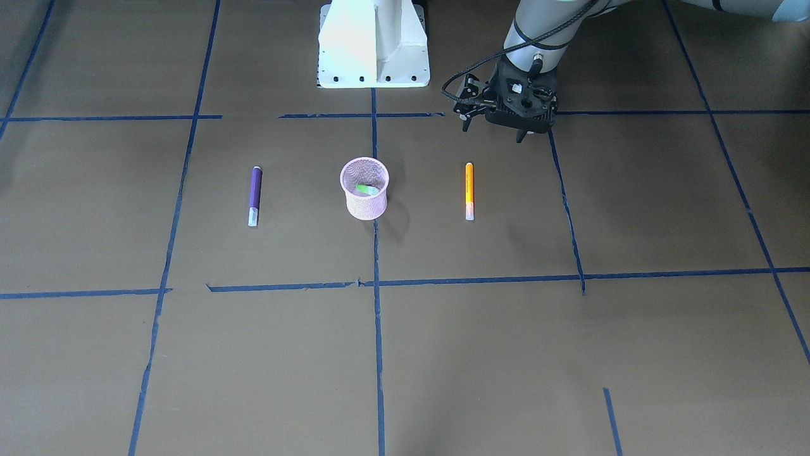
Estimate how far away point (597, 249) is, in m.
0.884
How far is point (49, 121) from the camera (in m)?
0.948
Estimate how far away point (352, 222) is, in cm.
88.4
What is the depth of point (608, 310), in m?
0.834
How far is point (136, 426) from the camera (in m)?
0.721
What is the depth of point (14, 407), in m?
0.723
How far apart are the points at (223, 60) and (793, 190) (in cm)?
132.9
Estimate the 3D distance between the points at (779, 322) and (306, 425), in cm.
90.4
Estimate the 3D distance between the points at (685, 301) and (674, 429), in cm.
24.0
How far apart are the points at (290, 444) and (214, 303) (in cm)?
28.6
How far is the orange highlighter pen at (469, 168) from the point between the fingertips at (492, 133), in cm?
22.0
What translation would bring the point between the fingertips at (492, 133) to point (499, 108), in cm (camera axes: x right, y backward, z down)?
-2.6, 17.7, 0.9
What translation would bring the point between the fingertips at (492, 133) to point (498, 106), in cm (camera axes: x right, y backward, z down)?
-2.8, 17.7, 0.7
